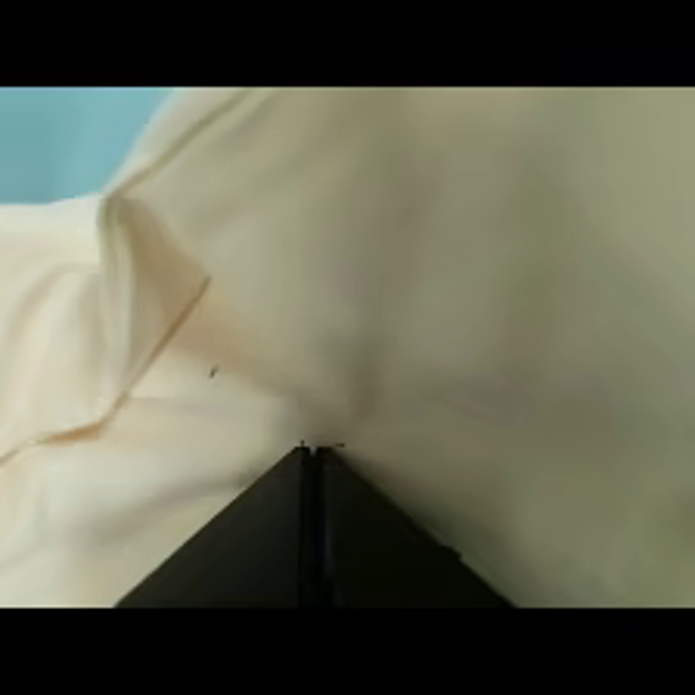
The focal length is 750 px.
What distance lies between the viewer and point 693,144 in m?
0.134
